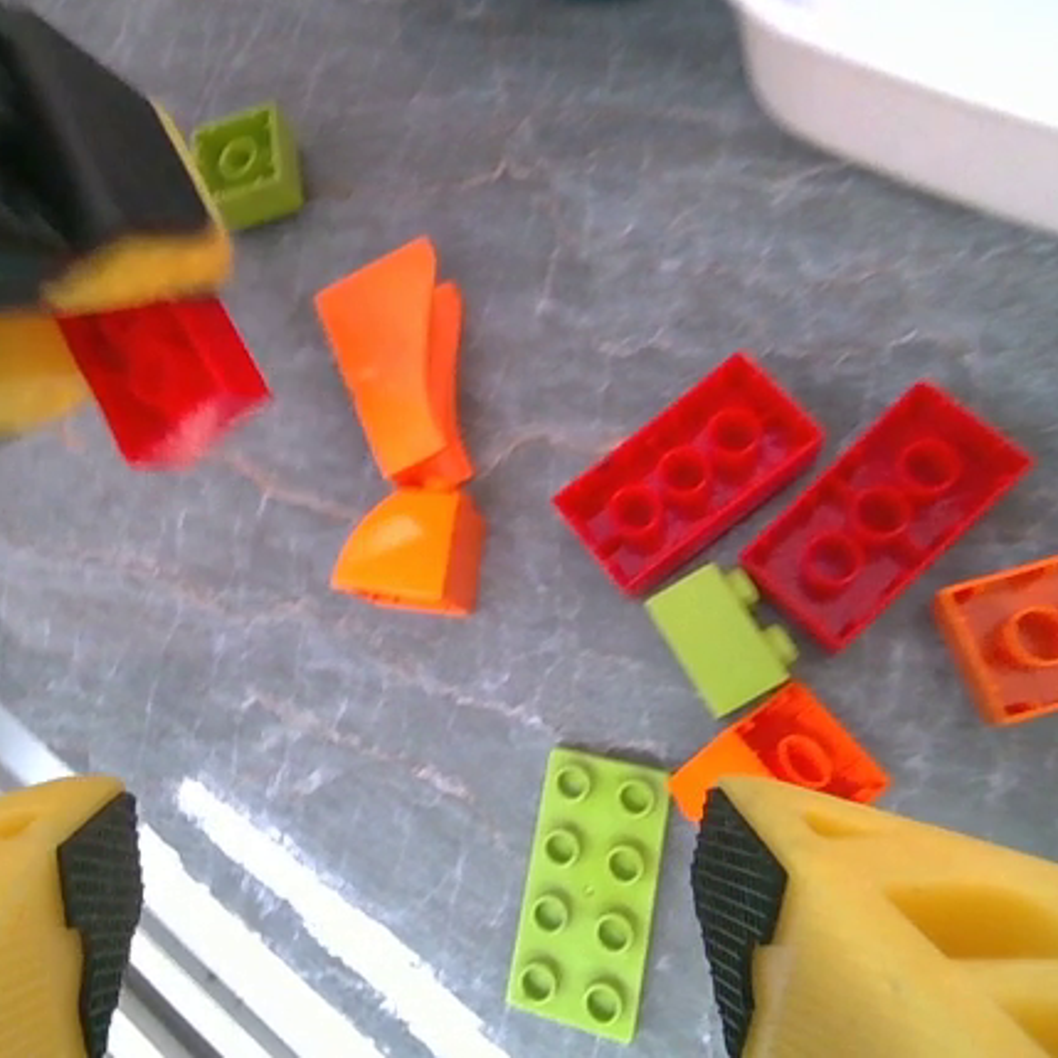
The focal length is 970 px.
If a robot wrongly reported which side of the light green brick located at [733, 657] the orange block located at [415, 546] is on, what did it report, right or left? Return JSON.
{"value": "right"}

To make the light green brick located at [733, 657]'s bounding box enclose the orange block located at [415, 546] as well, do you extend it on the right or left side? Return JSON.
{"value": "left"}

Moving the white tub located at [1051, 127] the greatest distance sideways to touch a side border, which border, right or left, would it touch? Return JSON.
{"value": "left"}

